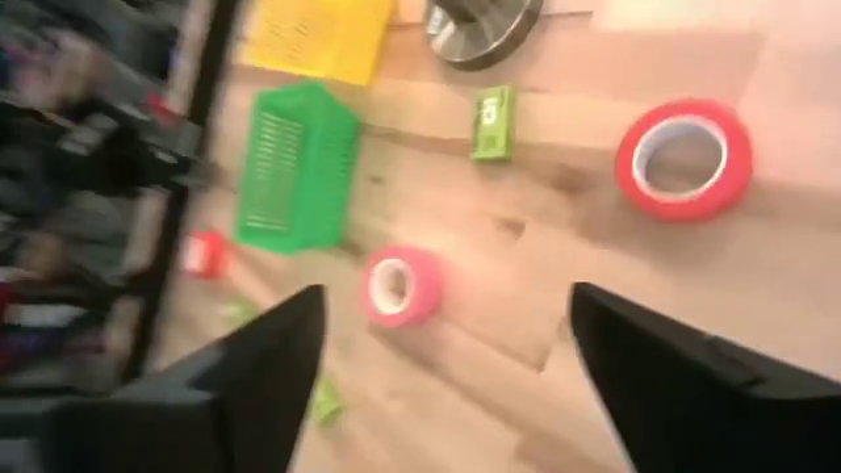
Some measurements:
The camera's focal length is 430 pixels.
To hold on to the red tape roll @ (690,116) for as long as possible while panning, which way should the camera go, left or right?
right
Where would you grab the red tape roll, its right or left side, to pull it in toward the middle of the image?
left
